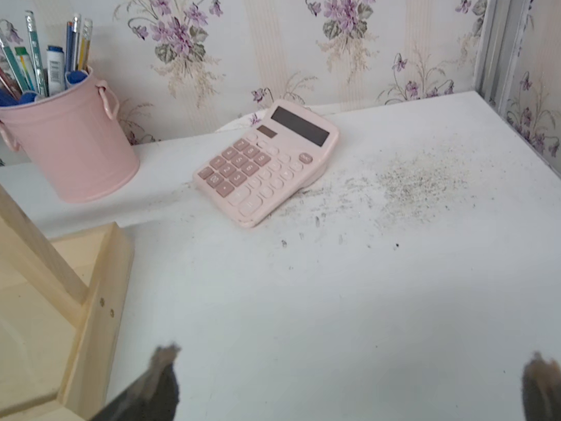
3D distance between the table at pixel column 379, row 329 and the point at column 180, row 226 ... 224mm
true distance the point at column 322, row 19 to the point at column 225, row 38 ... 130mm
